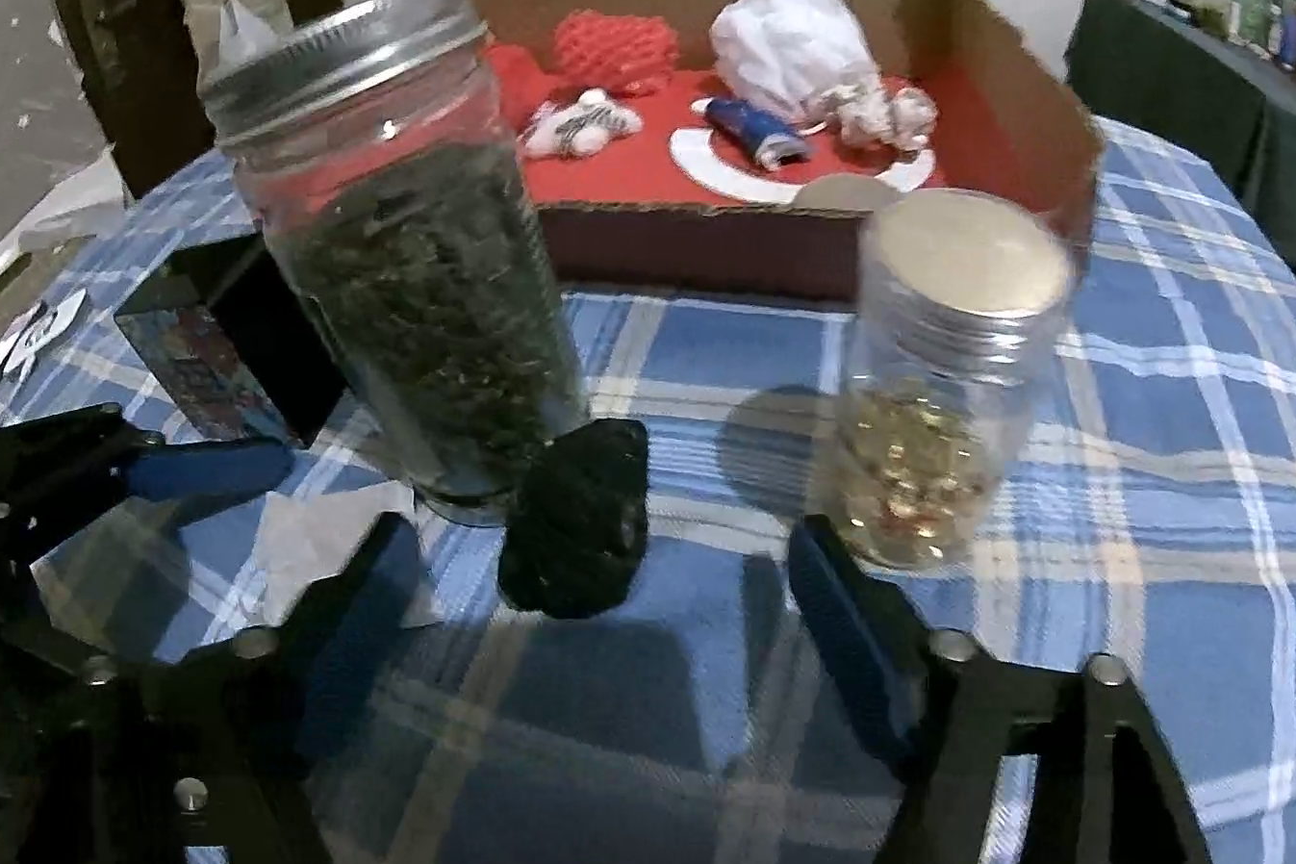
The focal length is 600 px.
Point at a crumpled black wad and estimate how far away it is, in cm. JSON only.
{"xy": [581, 523], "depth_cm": 11.2}
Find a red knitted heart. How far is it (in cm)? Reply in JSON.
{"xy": [615, 42], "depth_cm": 33.1}
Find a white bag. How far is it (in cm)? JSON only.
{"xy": [788, 33], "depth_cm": 27.5}
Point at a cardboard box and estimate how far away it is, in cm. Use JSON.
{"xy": [1038, 71], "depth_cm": 15.6}
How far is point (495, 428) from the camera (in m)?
0.133
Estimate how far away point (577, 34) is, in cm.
33.2
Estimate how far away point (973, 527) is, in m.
0.113
